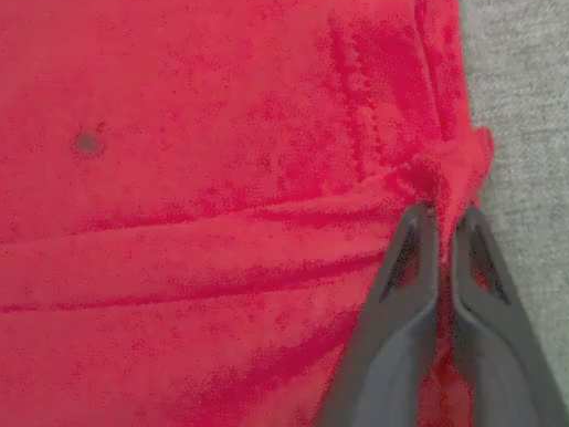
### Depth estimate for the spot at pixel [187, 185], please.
4.5 inches.

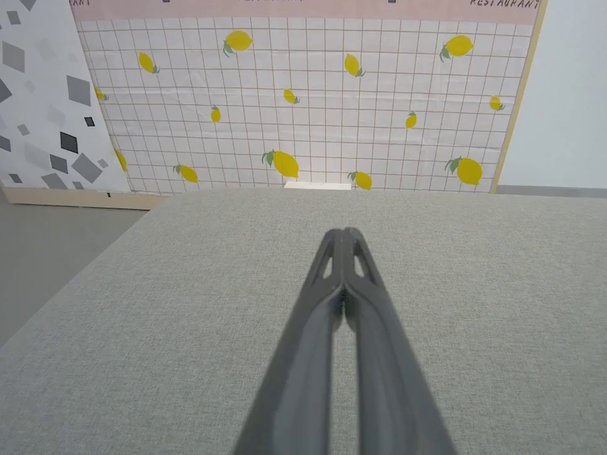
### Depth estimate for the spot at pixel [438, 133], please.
34.1 inches.

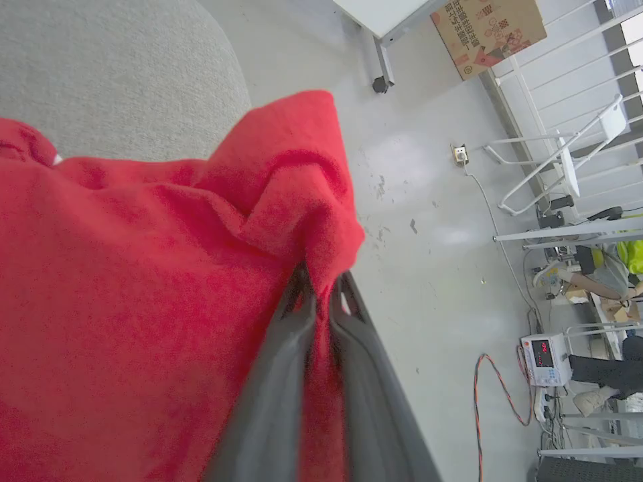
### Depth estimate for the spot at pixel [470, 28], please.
80.3 inches.

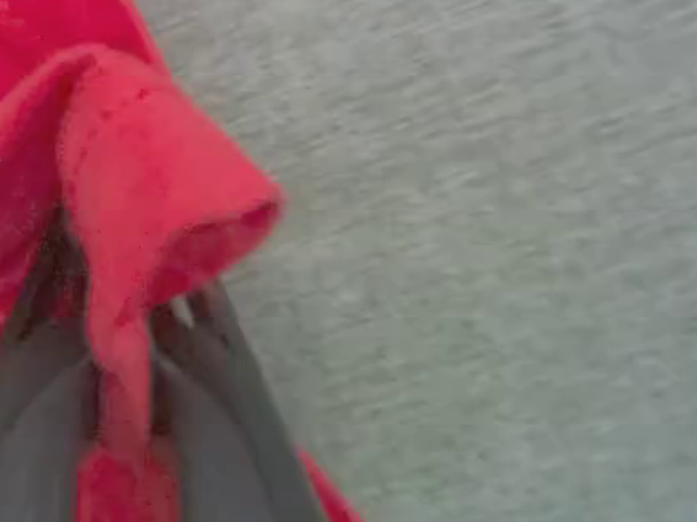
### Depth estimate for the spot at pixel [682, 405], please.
4.5 inches.

